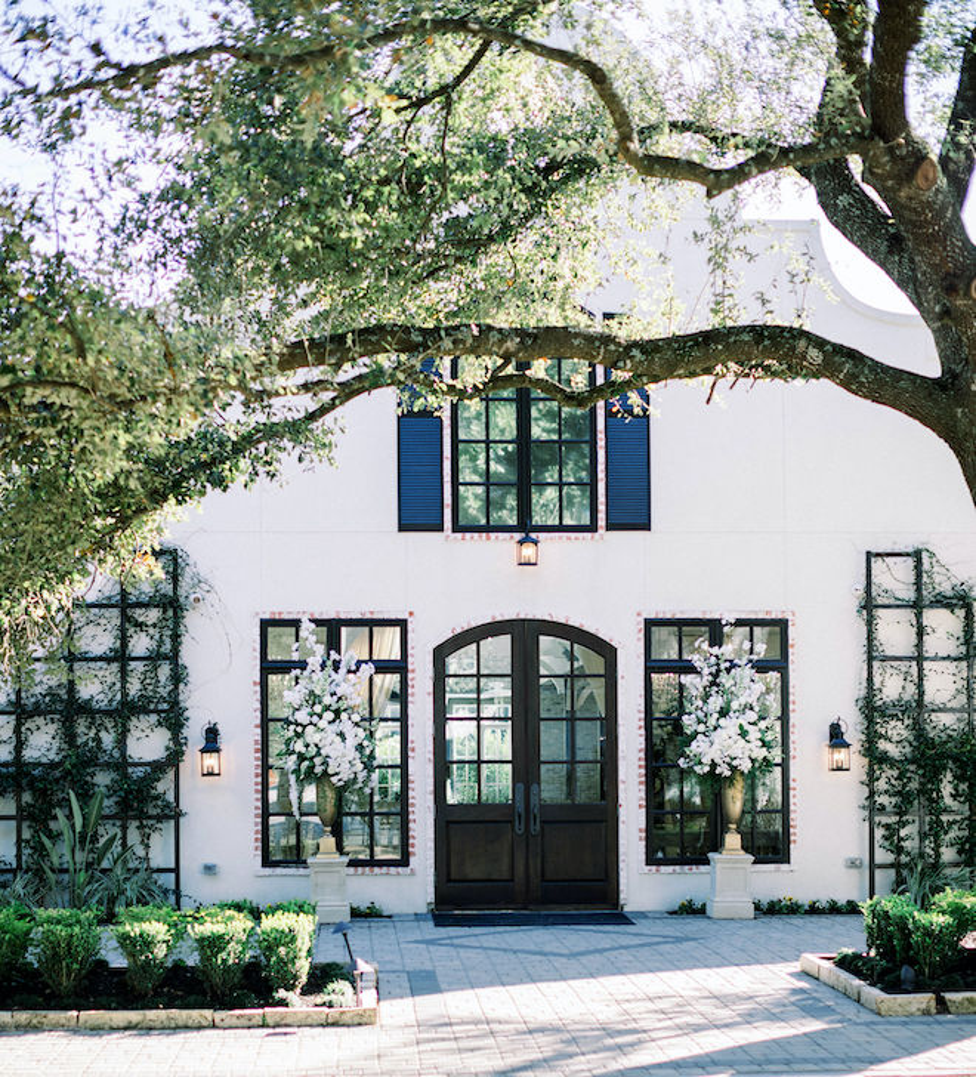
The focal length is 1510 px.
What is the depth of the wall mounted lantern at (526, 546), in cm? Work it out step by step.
Edges: (527, 531), (527, 566)
Actual size ≈ 29.7 cm
Size in pixels = 566 - 531 = 35 px
Depth = focal length * actual size / size in pixels = 1510 * 29.7 / 35 = 1281.3 cm
